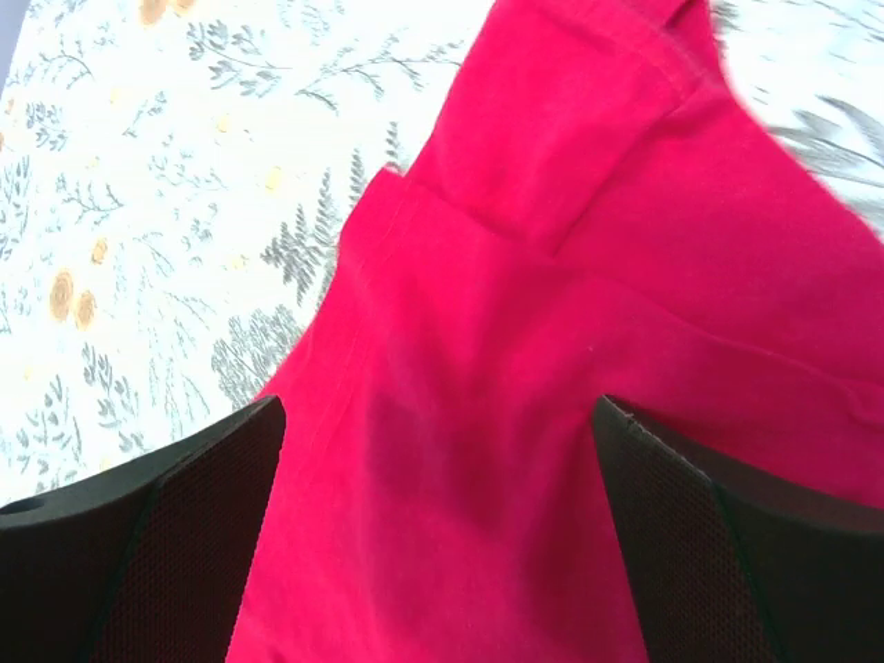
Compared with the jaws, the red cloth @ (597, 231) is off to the right.
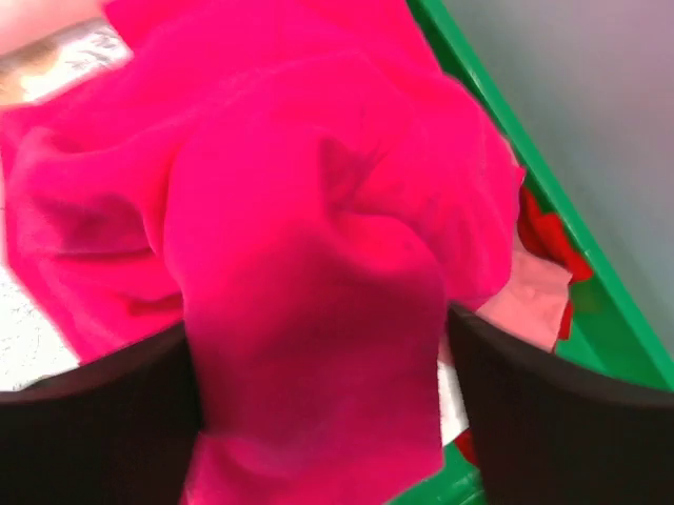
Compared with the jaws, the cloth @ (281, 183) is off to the left.
